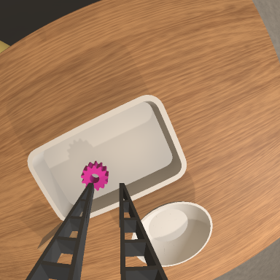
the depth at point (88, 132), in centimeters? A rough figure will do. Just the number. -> 22
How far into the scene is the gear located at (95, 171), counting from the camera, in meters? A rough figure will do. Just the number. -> 0.21
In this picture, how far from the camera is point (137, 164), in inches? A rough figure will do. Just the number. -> 9
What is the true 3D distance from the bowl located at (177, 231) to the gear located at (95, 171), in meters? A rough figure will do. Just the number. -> 0.15
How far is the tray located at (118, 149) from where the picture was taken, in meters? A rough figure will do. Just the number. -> 0.23
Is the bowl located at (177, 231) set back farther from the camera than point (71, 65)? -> Yes.
